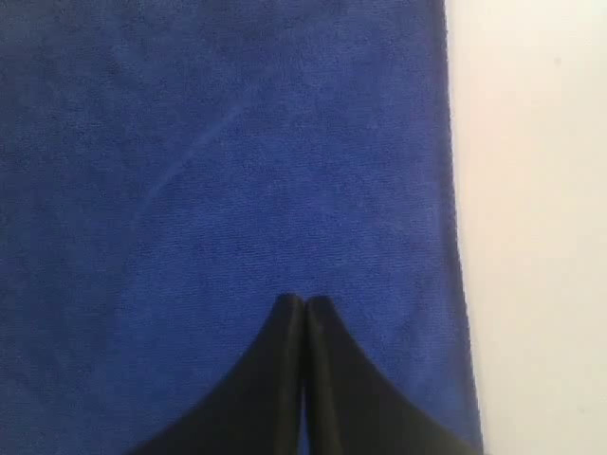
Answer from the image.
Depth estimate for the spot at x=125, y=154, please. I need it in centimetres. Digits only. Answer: 22.7
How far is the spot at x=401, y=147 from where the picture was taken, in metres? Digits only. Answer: 0.212
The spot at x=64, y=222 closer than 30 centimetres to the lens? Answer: yes
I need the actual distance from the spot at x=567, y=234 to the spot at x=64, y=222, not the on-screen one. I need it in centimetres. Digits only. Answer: 23.1
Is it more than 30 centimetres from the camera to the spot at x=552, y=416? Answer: no
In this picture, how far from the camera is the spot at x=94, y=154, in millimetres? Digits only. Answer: 229
